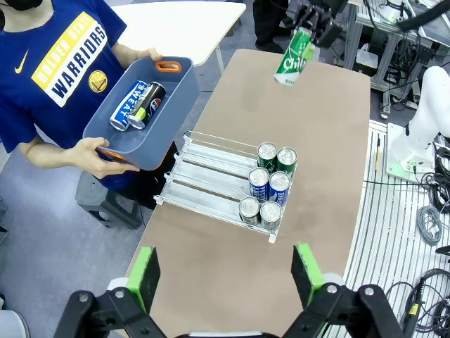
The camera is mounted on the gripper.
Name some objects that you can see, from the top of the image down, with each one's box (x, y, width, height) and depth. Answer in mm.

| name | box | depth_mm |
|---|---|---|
| white table | [112, 1, 134, 72] | 1175 |
| blue soda can | [110, 80, 38, 52] | 566 |
| black soda can | [128, 82, 38, 48] | 575 |
| white table | [344, 120, 106, 201] | 730 |
| silver can rack | [155, 131, 128, 113] | 788 |
| blue soda can | [248, 168, 21, 34] | 614 |
| blue soda can | [269, 171, 21, 36] | 601 |
| gray plastic stool | [75, 172, 67, 58] | 1384 |

